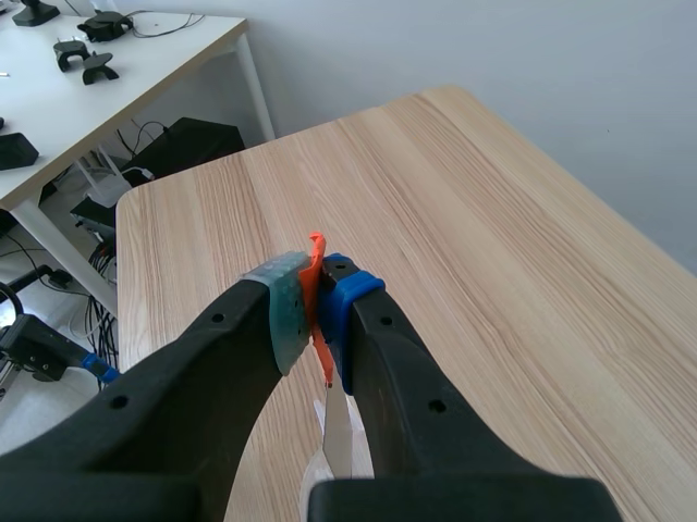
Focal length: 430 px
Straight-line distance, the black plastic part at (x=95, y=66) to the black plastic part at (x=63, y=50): 14.3 centimeters.
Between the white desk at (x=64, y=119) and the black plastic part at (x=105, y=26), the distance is 35.5 centimeters.
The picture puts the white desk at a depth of 84.2 centimeters.
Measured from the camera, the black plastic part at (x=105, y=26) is 103.8 centimeters away.
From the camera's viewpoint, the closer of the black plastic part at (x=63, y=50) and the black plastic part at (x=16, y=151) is the black plastic part at (x=16, y=151).
